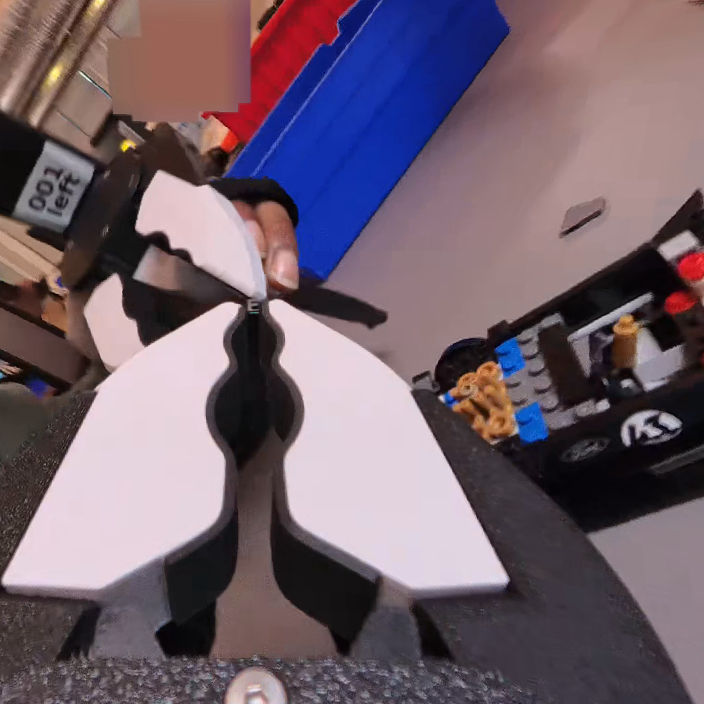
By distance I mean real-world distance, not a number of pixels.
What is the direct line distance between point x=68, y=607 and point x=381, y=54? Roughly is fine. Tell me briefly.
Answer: About 44 centimetres apart.
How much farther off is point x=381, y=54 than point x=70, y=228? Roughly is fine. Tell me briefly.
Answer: 16 centimetres.
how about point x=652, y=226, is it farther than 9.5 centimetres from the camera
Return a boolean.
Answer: true
